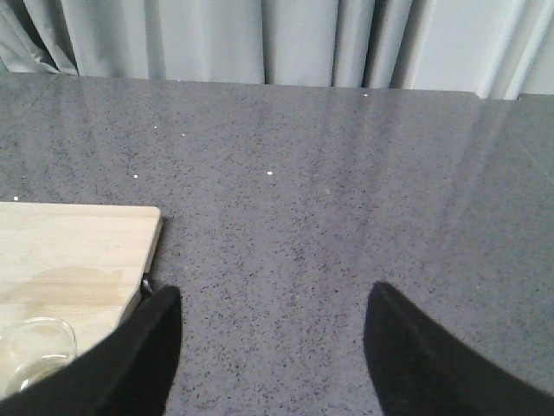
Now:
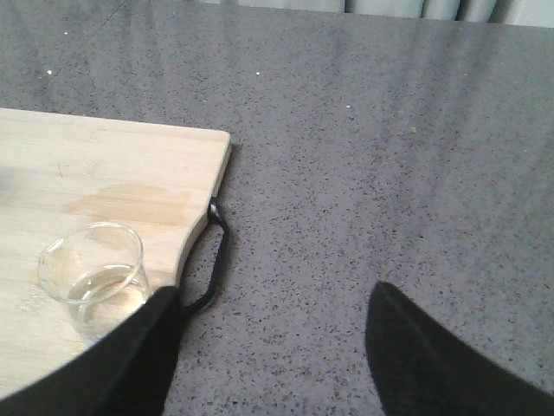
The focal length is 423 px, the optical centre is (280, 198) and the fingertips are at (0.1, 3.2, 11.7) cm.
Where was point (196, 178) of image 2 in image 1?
[129, 256]
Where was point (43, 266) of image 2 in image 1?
out of view
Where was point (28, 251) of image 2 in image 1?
out of view
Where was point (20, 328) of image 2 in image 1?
out of view
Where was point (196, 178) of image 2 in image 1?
[128, 256]
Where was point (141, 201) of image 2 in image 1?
[75, 284]
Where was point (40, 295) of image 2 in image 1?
out of view
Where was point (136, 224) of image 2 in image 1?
[70, 308]
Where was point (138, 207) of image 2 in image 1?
[72, 290]
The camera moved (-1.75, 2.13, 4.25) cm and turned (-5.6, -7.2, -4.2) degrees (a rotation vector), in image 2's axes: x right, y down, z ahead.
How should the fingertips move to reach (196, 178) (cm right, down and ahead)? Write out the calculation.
Match in image 1: (129, 256)
Lens distortion: small
With the camera's turn undone = (129, 256) rotated by (5.6, 7.2, 4.2) degrees = (185, 204)
Disparity in y = 204 - 178 = 26 px
Pixels from centre = 204 - 198 = 6 px
Depth = (focal length * move down - pixels from centre * move ahead) / disparity = (423 * 2.13 - 6 * 4.25) / 26 = (900.99 - 25.5) / 26 = 875.49 / 26 = 33.7 cm
Right of the camera = (x - centre x) * depth / focal length = (196 - 280) * 33.7 / 423 = -6.7 cm
Down from the camera = (y - centre y) * depth / focal length = (178 - 198) * 33.7 / 423 = -1.6 cm
Offset = (right, down, depth) - fingertips = (-6.7, -1.6, 33.7) - (0.1, 3.2, 11.7) = (-6.8, -4.8, 22.0) cm
Between the fingers? no
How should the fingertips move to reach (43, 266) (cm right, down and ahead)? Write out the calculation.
Match in image 1: out of view, so can't triangulate
Depth ~ 21.4 cm
Right of the camera ~ -11.8 cm
Down from the camera ~ 3.4 cm
Offset = (right, down, depth) - fingertips = (-11.8, 3.4, 21.4) - (0.1, 3.2, 11.7) = (-11.9, 0.2, 9.7) cm
Between the fingers? no
